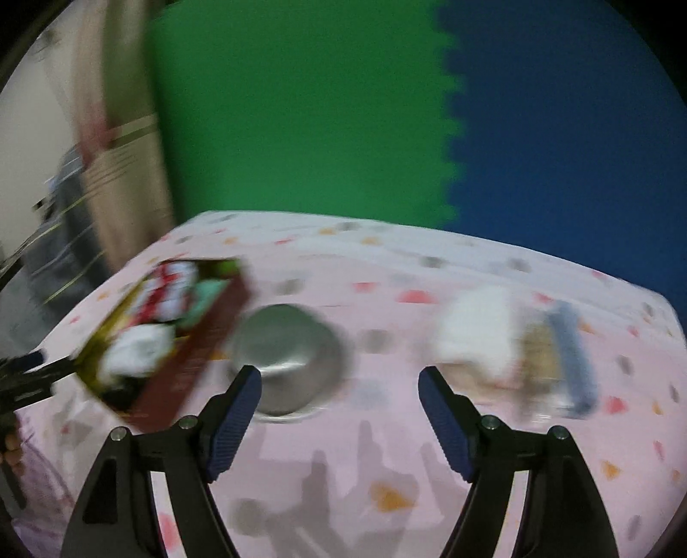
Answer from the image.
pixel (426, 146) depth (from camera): 14 inches.
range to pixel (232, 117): 18 inches.
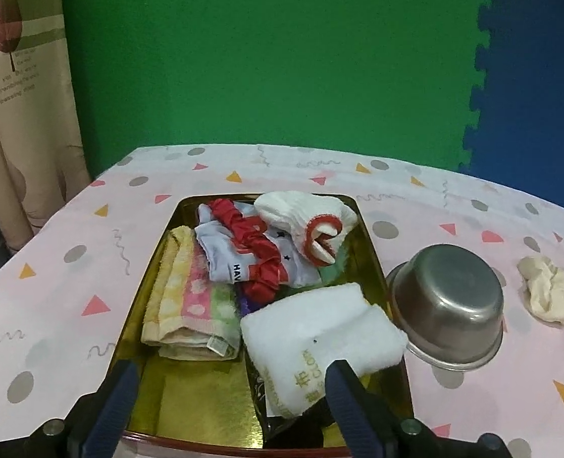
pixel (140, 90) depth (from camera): 21 inches.
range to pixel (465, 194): 17 inches.
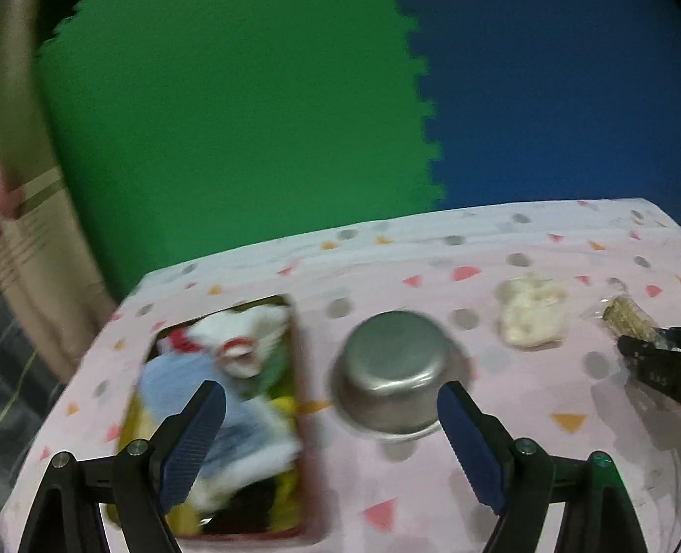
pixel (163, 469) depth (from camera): 2 inches.
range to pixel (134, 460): 2 inches.
